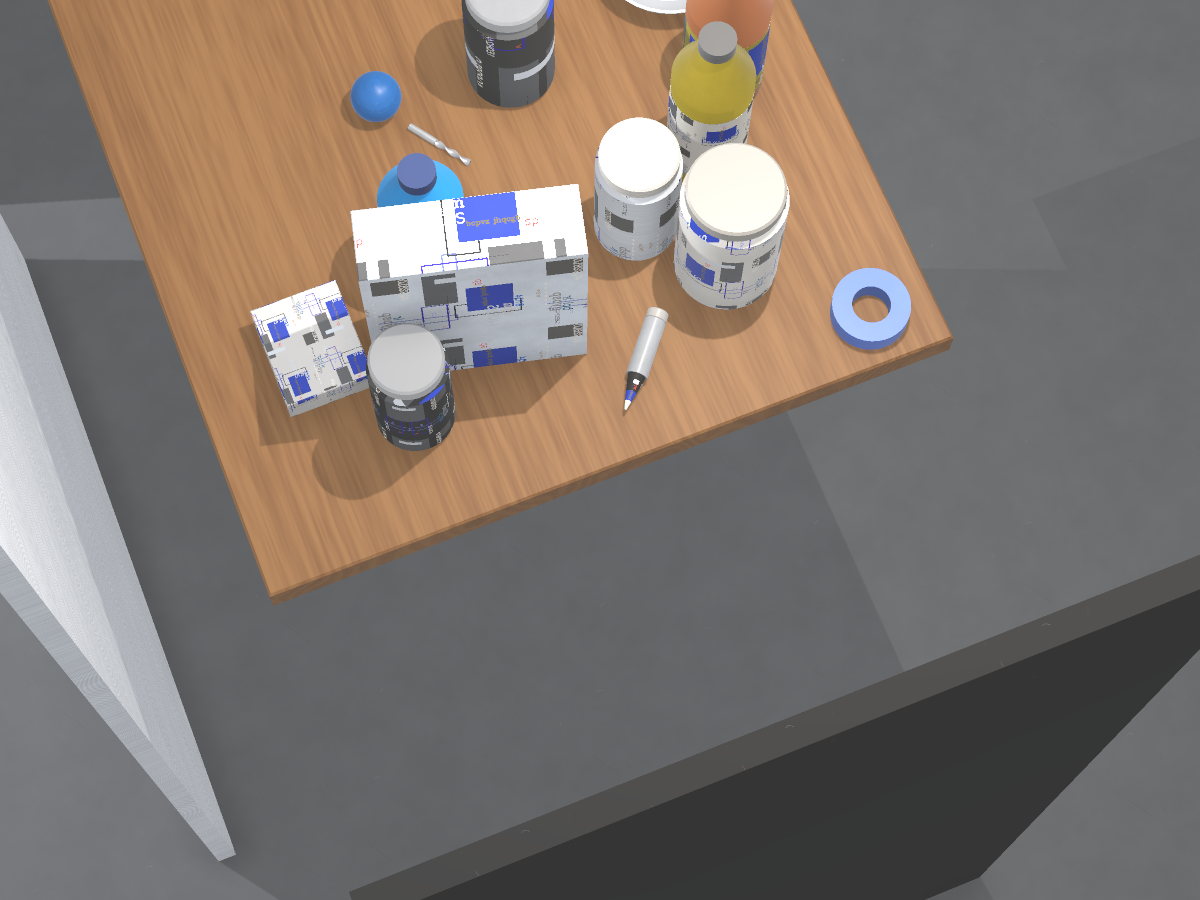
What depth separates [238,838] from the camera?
274.7cm

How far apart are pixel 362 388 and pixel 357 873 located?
0.884 m

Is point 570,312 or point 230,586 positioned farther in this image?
point 230,586

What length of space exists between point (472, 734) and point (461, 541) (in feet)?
0.742

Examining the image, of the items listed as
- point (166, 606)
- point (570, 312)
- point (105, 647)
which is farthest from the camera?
point (166, 606)

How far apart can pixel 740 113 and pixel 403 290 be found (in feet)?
1.048

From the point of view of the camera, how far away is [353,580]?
284.4 cm

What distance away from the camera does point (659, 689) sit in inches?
110.48

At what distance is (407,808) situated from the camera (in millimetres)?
2760

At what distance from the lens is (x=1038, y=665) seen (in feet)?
5.128

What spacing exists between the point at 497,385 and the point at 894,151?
1133 mm

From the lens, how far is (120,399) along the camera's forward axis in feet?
9.553

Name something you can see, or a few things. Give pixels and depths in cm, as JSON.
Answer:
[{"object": "ball", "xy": [375, 96], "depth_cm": 206.7}]

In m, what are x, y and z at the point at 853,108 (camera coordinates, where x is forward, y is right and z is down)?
(3.043, 0.310, -0.418)

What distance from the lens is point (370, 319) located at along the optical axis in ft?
6.252

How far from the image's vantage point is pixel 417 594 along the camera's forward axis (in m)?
2.839

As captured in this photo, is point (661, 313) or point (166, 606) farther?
point (166, 606)

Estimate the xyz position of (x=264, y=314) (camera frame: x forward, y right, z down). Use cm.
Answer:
(201.7, -27.2, -11.0)
